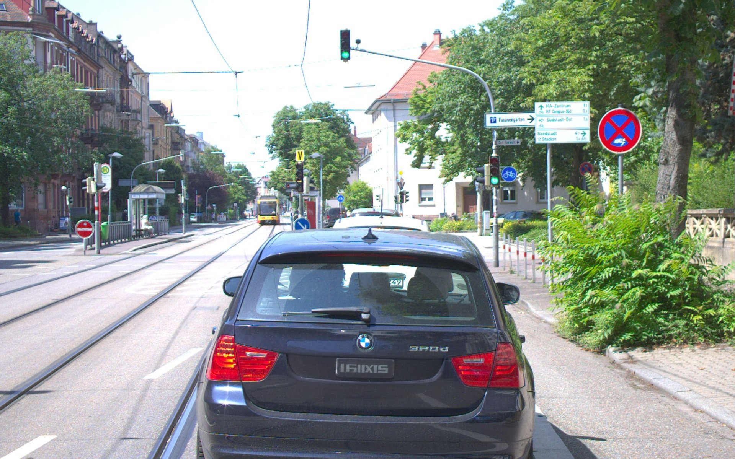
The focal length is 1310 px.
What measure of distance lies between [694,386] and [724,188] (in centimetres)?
1384

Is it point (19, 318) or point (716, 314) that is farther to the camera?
point (19, 318)

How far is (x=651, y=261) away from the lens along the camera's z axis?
15.2 meters

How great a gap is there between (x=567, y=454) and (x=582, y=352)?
665cm

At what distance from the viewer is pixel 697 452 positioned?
349 inches

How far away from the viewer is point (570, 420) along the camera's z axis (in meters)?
10.0

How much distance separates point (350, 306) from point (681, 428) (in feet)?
10.6

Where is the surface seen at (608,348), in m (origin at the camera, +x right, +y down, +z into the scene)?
(2.79, 1.41, 15.06)

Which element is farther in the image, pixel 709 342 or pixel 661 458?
pixel 709 342

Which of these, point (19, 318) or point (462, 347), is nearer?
point (462, 347)

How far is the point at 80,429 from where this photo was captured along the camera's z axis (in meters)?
9.21

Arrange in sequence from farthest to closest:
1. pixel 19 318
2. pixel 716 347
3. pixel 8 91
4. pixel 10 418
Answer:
pixel 8 91
pixel 19 318
pixel 716 347
pixel 10 418

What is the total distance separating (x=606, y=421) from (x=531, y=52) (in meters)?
44.2

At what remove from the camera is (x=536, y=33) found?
44.8 meters

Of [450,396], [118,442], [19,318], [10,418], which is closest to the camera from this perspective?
[450,396]

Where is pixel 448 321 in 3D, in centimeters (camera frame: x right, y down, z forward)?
(40, 46, 632)

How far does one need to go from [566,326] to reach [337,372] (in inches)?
490

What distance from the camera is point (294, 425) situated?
6080 mm

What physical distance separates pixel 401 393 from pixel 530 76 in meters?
48.4

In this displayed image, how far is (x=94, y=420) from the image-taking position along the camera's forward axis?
31.3 feet

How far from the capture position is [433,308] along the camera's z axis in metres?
6.93

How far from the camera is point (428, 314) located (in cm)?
778

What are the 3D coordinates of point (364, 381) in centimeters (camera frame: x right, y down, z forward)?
(0, 73, 611)
